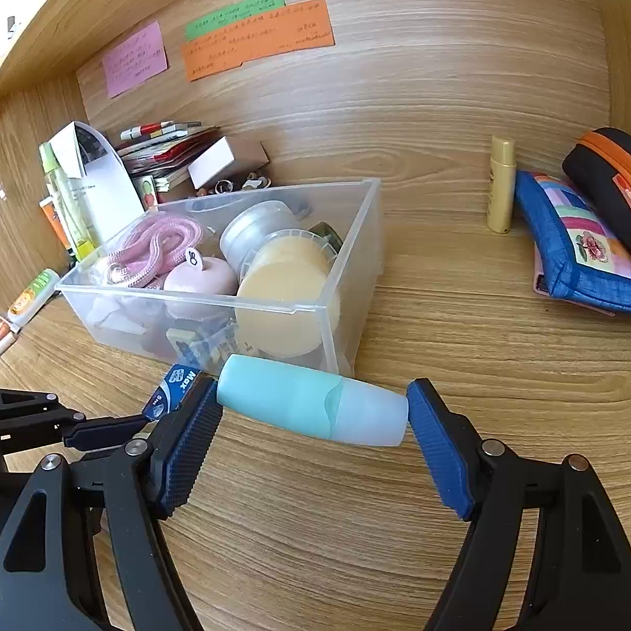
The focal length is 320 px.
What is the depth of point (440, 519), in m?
0.113
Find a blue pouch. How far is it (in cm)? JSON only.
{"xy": [581, 250], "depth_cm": 15.4}
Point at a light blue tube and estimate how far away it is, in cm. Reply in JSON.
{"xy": [312, 406], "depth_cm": 10.4}
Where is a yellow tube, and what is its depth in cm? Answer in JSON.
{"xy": [501, 190], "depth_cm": 26.0}
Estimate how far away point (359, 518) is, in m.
0.122
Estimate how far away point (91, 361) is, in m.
0.241
